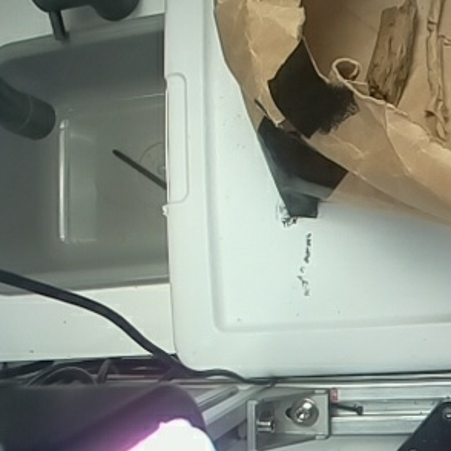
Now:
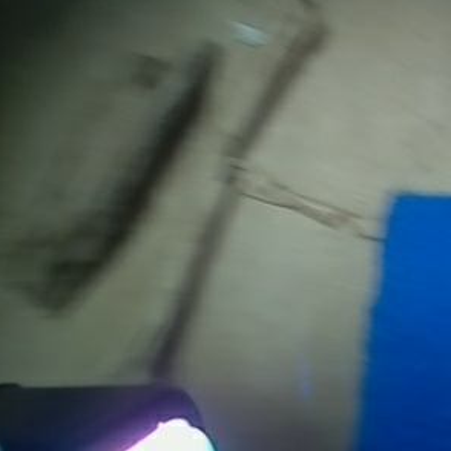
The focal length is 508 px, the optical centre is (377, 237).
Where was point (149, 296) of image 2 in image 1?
[424, 88]
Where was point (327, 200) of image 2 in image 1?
out of view
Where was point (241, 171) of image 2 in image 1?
[440, 36]
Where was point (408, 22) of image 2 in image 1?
out of view
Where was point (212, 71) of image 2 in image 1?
[416, 6]
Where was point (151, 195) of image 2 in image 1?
[411, 54]
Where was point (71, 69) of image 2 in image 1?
[359, 22]
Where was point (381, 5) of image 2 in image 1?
out of view
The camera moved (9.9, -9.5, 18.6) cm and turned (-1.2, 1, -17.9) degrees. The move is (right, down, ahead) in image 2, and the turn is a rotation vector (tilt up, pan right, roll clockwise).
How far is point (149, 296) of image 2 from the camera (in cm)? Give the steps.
Same point in image 1: (424, 88)
Lens distortion: small
With the camera's turn undone = (424, 88) rotated by (1.2, -1, 17.9) degrees = (461, 97)
Parallax in x = 461 - 149 = 312 px
Pixels from centre = 461 - 377 = 84 px
Depth = (focal length · move right - pixels from centre · move ahead) / parallax = (508 · 9.9 - 84 · 18.6) / 312 = (5029.2 - 1562.4) / 312 = 3466.8 / 312 = 11.1 cm
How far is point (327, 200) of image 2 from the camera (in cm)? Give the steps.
Same point in image 1: out of view, so can't triangulate
Depth by eye ≈ 11.1 cm
